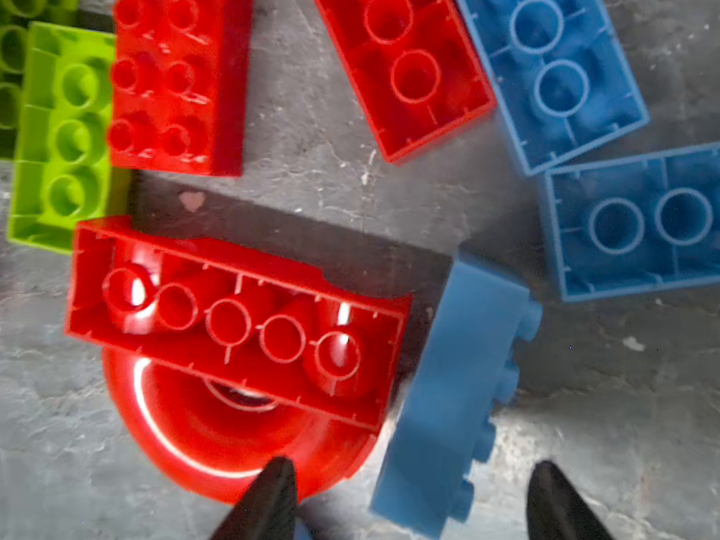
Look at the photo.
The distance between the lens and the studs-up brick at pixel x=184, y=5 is 12.5 cm.
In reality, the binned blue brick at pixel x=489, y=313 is 2.0 cm wide.
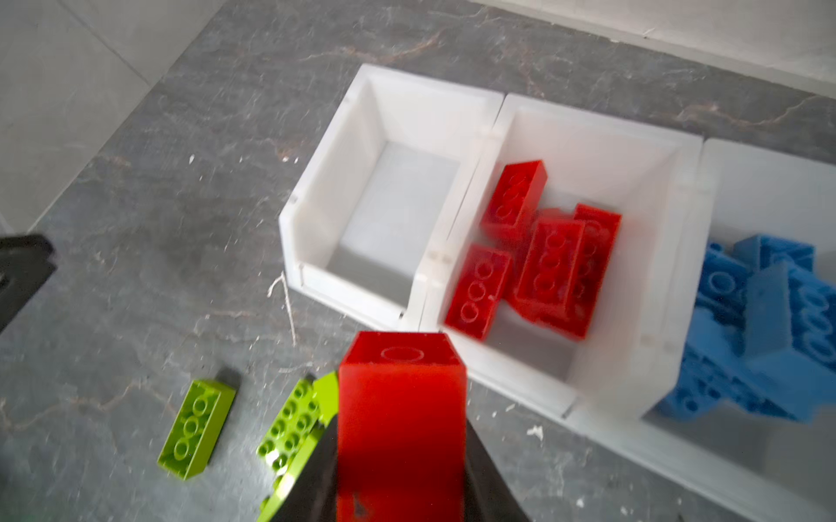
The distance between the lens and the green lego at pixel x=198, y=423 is 24.5 cm.
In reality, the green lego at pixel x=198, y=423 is 3.9 cm wide.
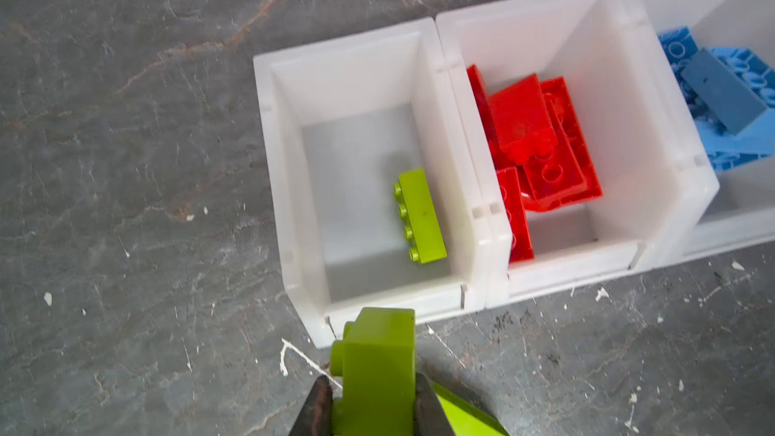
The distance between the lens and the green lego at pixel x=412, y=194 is 22.4 cm.
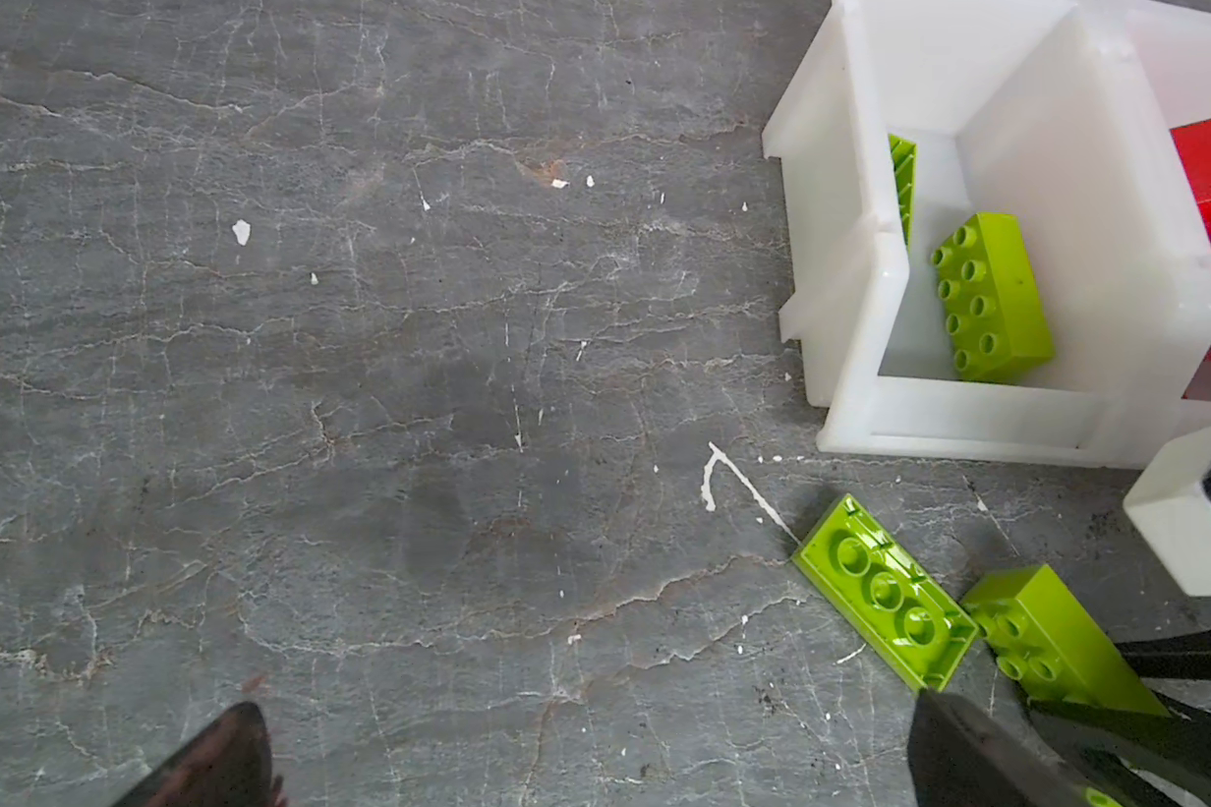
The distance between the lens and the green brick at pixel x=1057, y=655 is 22.5 cm.
